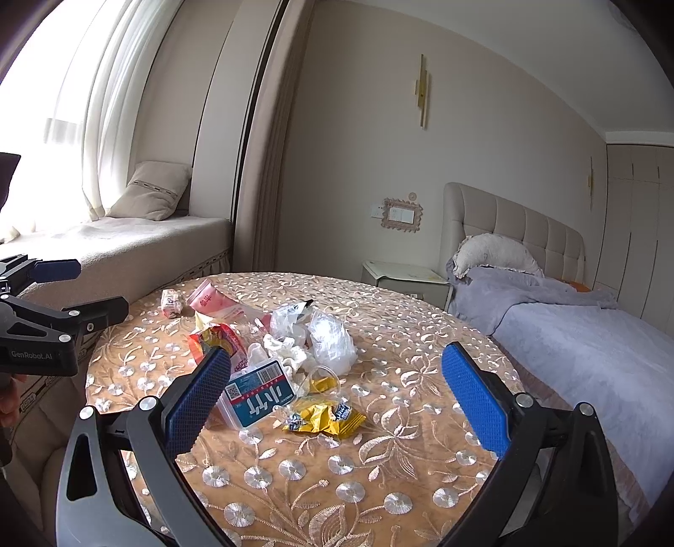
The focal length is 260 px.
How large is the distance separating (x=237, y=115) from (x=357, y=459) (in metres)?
1.340

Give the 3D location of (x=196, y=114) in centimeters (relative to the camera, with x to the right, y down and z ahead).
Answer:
(-72.1, -84.5, 100.5)

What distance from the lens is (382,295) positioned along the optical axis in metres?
0.723

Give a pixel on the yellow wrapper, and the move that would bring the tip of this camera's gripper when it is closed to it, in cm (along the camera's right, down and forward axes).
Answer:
(324, 419), offset (-1.2, 10.6, 10.2)

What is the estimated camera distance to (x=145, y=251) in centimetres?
47.6

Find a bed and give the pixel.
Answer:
[568, 337]

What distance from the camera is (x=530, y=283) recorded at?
1.267 meters

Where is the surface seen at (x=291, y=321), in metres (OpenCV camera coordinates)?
(-0.060, 0.060, 0.343)

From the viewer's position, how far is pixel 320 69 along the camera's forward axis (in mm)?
1296

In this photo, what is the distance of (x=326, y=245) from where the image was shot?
163.7cm

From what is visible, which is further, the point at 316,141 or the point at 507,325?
the point at 316,141

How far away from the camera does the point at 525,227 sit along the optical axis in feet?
5.333

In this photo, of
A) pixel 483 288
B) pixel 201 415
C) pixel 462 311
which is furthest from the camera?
pixel 462 311

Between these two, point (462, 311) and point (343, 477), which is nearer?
point (343, 477)

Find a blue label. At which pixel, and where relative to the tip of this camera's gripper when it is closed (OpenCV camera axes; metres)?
(257, 396), offset (-0.079, 0.082, 0.101)

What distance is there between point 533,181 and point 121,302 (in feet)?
8.128

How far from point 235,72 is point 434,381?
1.480 m

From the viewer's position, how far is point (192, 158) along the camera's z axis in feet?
3.516

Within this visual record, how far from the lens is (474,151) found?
152.9 centimetres

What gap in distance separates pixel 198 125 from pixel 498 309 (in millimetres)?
1716
